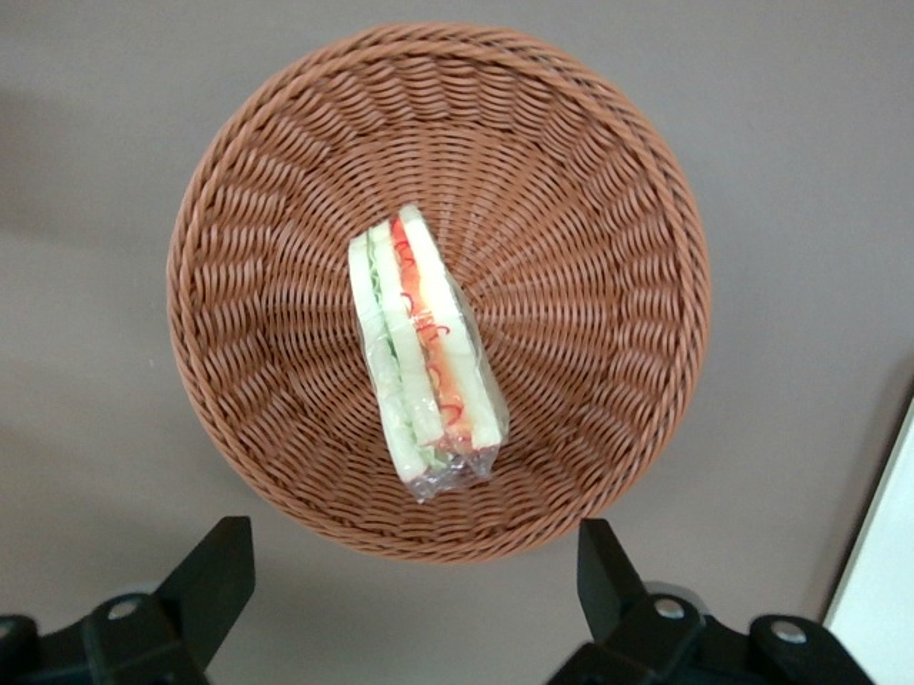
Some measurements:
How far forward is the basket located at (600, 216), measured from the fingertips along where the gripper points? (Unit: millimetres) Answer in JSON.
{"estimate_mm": 183}
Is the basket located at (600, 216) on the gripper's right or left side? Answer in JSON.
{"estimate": "right"}
